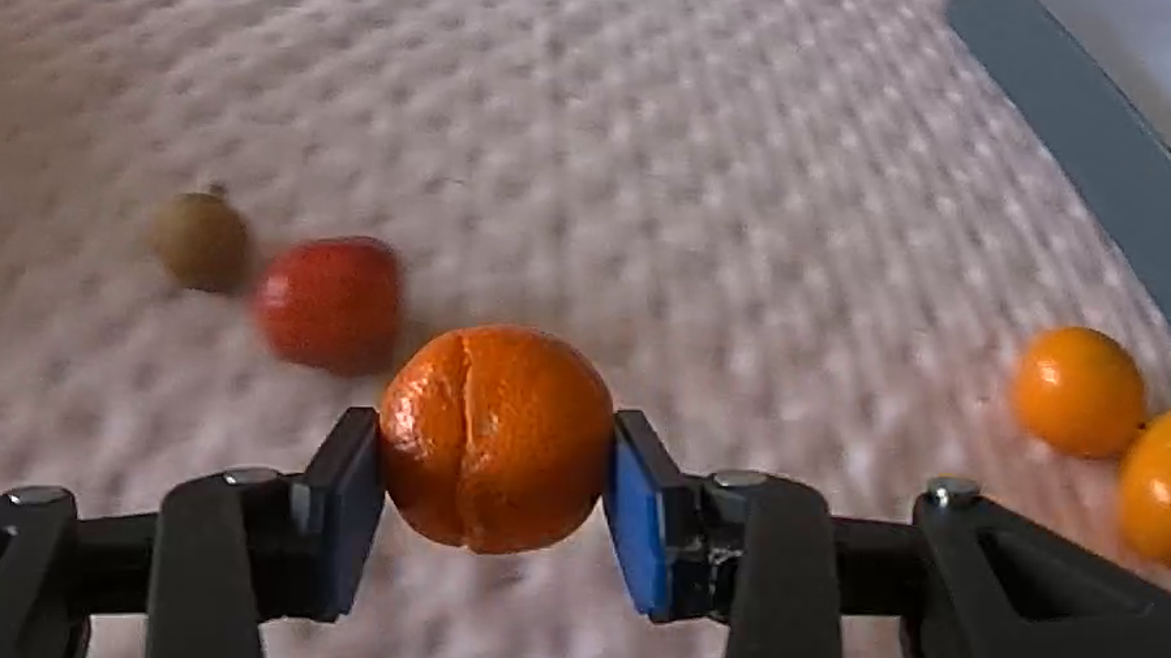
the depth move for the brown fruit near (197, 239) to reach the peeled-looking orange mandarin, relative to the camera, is closer
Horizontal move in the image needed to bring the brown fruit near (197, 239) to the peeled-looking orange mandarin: right.
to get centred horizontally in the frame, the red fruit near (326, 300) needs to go right.
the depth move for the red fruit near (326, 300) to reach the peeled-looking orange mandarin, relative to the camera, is closer
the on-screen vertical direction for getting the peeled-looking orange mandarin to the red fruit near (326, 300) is up
